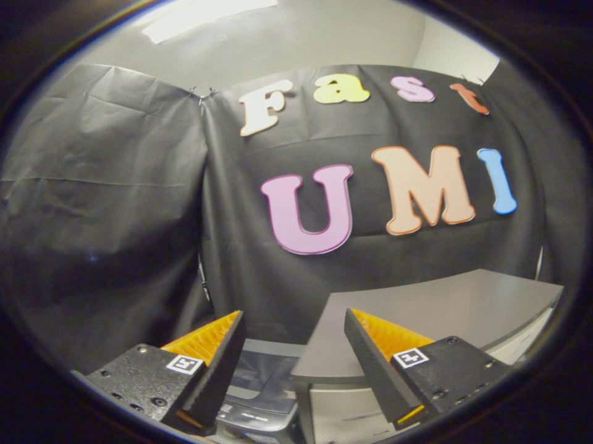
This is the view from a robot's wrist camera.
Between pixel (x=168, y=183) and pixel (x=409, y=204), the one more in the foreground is pixel (x=409, y=204).
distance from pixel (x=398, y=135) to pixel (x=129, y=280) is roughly 82.2 centimeters
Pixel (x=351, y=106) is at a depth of 43.3 centimeters.
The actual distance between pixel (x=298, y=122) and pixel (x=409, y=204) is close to 35.5 centimeters.
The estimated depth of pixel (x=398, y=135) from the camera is 38.5 centimeters.
